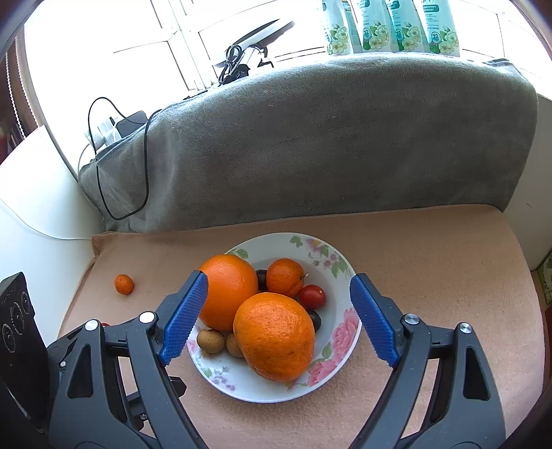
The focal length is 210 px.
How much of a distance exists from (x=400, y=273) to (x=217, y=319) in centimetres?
18.2

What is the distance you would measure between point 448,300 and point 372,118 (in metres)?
0.19

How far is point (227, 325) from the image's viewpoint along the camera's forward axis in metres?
0.17

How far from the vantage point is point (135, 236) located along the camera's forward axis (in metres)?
0.39

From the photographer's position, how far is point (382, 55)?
5.02 inches

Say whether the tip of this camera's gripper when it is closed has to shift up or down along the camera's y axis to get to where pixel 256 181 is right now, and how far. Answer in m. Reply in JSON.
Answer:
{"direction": "up", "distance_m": 0.076}

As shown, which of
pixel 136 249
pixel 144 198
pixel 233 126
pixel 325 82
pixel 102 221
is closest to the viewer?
pixel 325 82

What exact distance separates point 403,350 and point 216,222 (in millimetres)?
281

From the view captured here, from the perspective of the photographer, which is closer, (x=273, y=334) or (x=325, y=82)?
(x=273, y=334)

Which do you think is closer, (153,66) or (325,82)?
(325,82)

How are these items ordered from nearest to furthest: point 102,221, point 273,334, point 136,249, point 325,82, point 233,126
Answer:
1. point 273,334
2. point 325,82
3. point 233,126
4. point 136,249
5. point 102,221

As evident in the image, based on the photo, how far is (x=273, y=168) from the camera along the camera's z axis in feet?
0.71

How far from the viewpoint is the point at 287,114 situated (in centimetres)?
17.2

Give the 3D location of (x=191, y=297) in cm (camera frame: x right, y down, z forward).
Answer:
(-4.1, 3.8, 9.0)

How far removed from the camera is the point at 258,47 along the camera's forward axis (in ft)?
1.01

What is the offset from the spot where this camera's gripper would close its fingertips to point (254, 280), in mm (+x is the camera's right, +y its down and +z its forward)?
(-22, 21, 61)

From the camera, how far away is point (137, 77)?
21.72 inches

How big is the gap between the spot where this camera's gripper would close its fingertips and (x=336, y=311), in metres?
0.08

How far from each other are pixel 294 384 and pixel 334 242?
0.16 metres

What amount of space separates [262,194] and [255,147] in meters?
0.06

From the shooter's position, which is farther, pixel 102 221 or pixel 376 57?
pixel 102 221

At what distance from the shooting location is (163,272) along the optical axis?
0.973ft

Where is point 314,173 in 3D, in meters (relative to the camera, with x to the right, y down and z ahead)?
(0.039, -0.046, 0.215)

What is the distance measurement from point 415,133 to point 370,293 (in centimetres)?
15.6

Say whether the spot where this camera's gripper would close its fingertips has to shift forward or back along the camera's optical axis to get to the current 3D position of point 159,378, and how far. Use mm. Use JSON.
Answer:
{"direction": "back", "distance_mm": 88}

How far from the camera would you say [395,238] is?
21.0 centimetres

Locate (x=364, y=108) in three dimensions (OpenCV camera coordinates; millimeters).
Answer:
(75, -93, 154)
